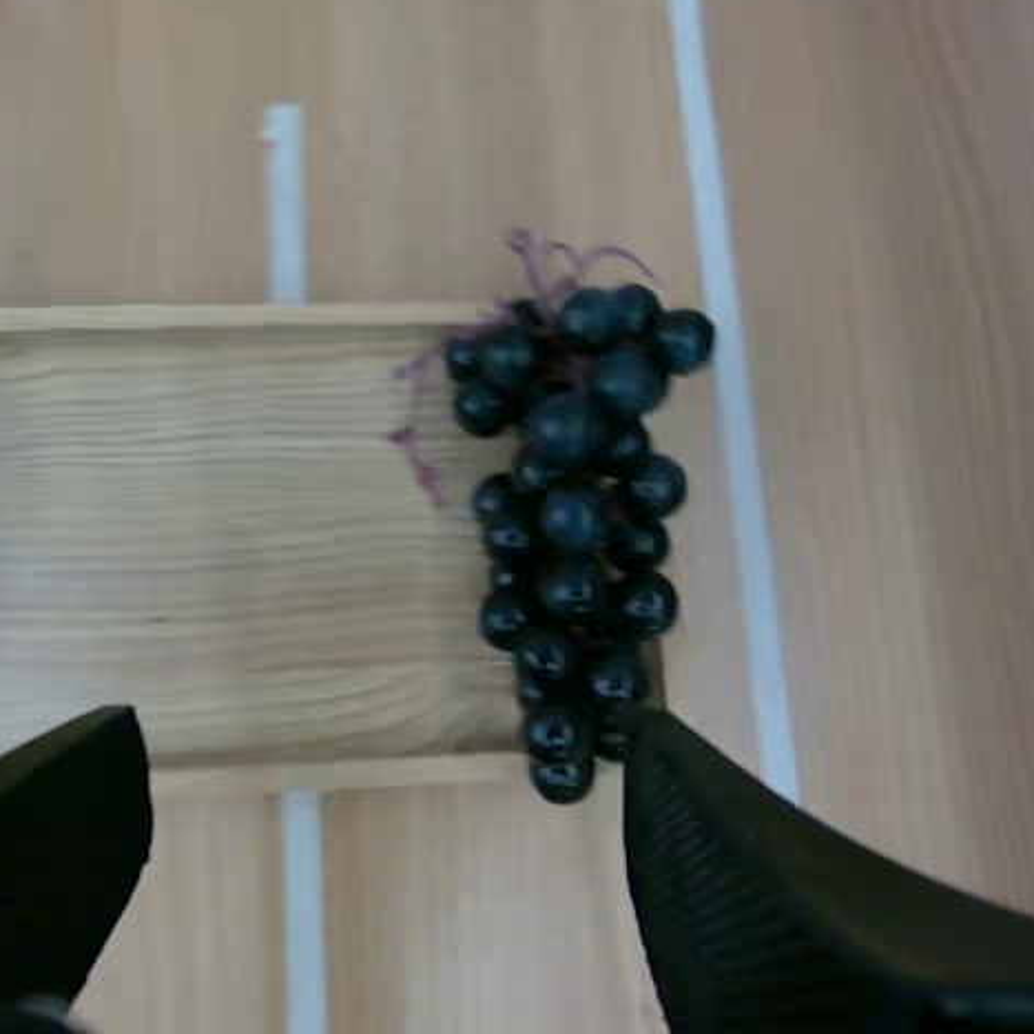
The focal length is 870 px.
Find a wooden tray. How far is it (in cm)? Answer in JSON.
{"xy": [153, 508], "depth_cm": 29.1}
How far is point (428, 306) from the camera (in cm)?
29.5
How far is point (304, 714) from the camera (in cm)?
28.3
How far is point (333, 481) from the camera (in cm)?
29.7
